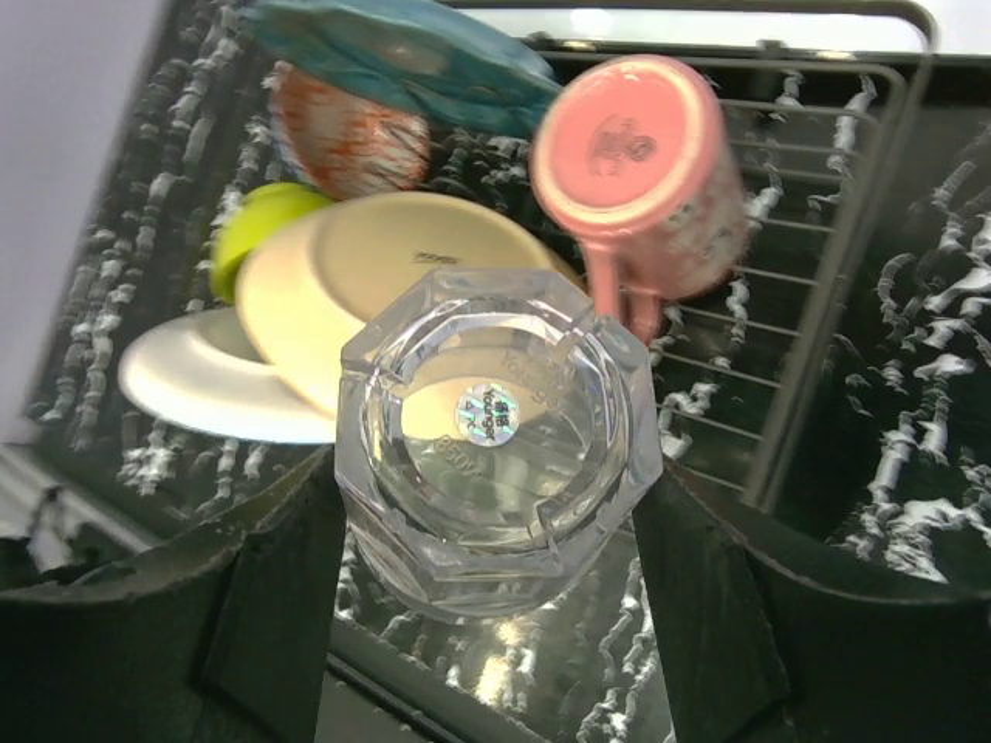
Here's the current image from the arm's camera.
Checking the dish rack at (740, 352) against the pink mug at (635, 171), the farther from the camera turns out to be the dish rack.
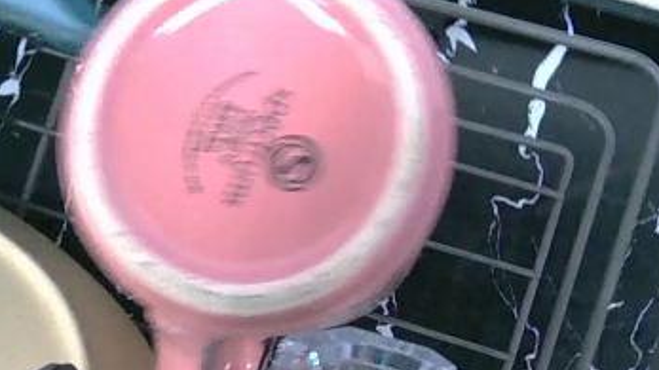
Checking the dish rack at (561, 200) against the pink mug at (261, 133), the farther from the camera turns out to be the dish rack.
